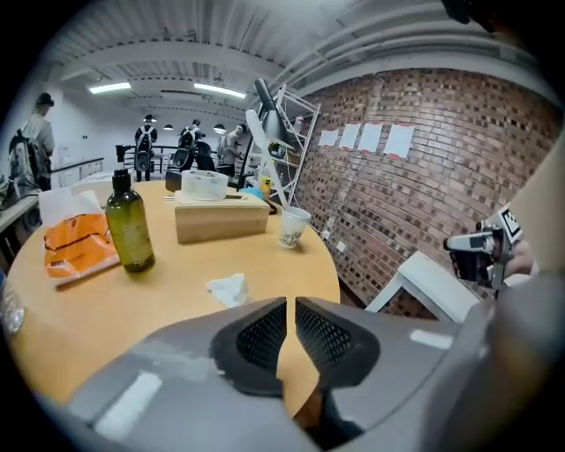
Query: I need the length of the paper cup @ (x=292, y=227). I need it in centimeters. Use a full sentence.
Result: The longest visible dimension of the paper cup @ (x=292, y=227) is 11.0 cm.
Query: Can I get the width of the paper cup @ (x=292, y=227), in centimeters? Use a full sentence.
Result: To grasp the paper cup @ (x=292, y=227), the gripper must open about 6.2 cm.
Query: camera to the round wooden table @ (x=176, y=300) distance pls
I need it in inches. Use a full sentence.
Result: In this image, the depth of the round wooden table @ (x=176, y=300) is roughly 5.7 in.
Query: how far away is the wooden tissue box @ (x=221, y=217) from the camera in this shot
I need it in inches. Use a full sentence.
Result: The wooden tissue box @ (x=221, y=217) sits 11.3 in from the camera.
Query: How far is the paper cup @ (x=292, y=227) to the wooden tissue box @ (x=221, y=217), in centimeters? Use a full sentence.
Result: Taking depth into account, the paper cup @ (x=292, y=227) and the wooden tissue box @ (x=221, y=217) are 17.0 cm apart.
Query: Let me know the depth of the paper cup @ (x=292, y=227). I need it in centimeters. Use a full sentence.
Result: The camera sees the paper cup @ (x=292, y=227) at a depth of 32.2 cm.
